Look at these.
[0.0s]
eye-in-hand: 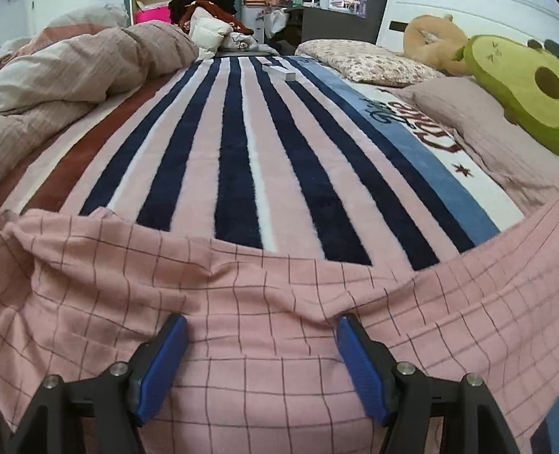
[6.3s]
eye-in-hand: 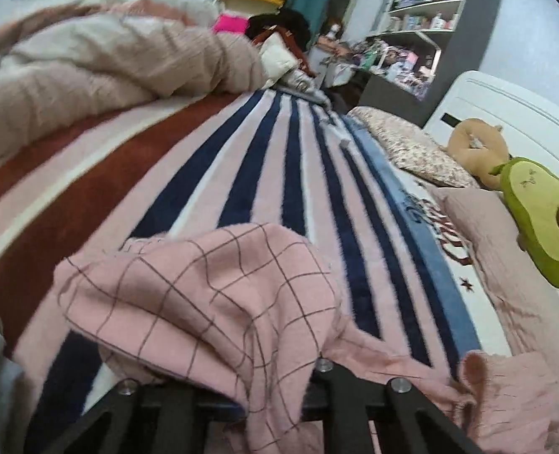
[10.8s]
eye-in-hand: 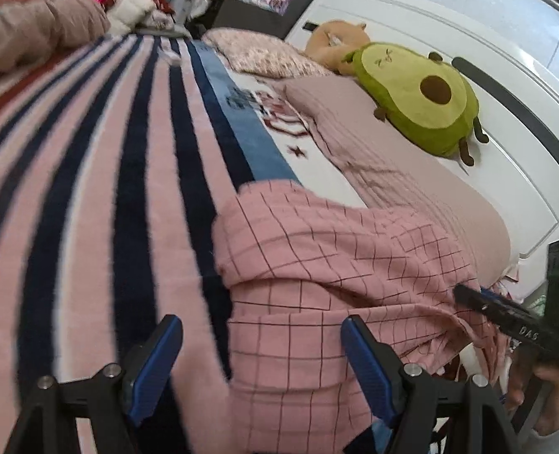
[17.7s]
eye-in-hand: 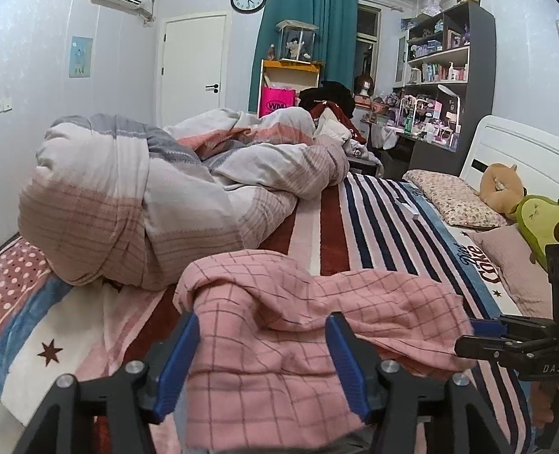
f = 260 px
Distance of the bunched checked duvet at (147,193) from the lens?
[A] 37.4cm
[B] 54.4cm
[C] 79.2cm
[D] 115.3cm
[A] 37.4cm
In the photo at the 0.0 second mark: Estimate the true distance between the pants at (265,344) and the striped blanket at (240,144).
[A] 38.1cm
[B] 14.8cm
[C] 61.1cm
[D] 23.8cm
[D] 23.8cm
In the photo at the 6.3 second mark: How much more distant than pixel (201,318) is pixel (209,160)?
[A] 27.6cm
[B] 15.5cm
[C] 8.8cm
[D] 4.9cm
[A] 27.6cm
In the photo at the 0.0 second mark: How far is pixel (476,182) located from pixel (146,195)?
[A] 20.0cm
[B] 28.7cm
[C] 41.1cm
[C] 41.1cm
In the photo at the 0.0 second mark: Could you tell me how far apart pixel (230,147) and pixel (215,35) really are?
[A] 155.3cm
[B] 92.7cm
[A] 155.3cm
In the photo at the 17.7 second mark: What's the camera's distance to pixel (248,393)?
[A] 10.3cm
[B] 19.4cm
[A] 10.3cm
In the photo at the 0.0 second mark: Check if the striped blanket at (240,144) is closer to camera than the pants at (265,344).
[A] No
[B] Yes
[A] No
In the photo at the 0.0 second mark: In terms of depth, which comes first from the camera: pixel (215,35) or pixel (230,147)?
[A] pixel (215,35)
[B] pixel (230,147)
[B] pixel (230,147)
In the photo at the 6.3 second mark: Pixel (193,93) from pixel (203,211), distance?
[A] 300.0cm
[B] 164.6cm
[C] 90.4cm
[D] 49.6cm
[D] 49.6cm
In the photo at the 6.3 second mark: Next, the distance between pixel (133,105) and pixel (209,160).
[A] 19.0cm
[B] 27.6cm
[B] 27.6cm
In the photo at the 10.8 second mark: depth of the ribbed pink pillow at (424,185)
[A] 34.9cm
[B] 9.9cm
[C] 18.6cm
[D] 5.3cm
[A] 34.9cm
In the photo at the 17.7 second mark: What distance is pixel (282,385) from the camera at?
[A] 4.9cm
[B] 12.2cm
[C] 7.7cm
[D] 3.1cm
[B] 12.2cm
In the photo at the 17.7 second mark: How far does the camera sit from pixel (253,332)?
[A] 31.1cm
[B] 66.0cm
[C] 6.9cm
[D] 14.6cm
[D] 14.6cm
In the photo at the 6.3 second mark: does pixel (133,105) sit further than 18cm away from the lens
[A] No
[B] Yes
[B] Yes
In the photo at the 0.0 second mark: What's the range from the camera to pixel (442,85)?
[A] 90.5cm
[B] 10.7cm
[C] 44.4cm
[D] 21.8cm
[C] 44.4cm
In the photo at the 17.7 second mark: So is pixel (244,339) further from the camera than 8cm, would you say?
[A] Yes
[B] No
[A] Yes
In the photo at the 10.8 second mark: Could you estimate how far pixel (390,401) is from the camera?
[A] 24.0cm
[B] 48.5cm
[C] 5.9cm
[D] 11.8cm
[C] 5.9cm
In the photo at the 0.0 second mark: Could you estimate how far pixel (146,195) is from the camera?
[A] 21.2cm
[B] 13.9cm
[A] 21.2cm
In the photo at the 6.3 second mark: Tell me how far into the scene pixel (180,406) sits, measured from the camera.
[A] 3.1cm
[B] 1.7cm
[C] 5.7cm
[C] 5.7cm
